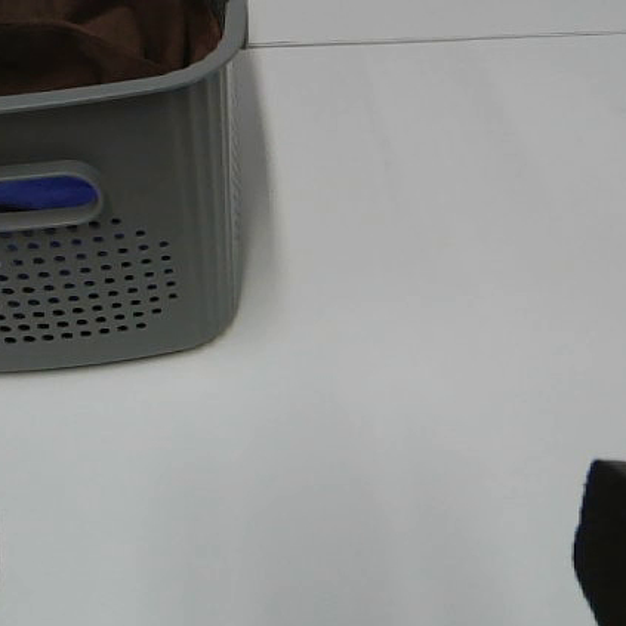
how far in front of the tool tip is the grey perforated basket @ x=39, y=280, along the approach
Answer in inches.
The grey perforated basket @ x=39, y=280 is 10.1 inches ahead.

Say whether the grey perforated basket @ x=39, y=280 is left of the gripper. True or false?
true

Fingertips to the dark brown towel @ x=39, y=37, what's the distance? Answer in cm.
That's about 40.2 centimeters.

